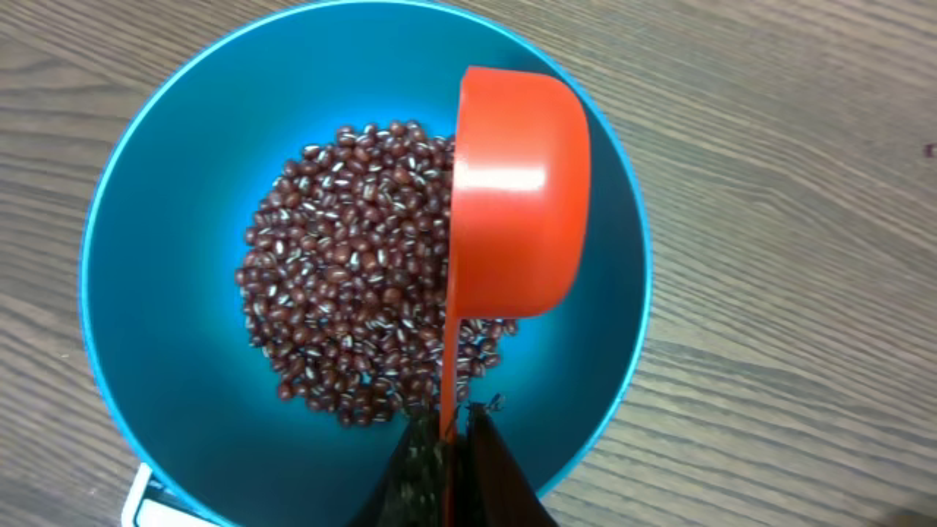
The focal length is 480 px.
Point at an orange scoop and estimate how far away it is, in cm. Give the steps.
Pixel: (521, 133)
Endpoints: (450, 253), (577, 263)
Size in the image = √((577 - 450)² + (263 - 253)²) = 127 px
True size ≈ 2.6 cm
Distance from the camera = focal length · true size / size in the image = 480 · 2.6 / 127 = 9.8 cm
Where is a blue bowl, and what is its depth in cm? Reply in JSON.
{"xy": [337, 63], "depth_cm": 17.1}
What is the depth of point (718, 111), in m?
0.264
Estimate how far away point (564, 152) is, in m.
0.091
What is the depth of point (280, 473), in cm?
15.3
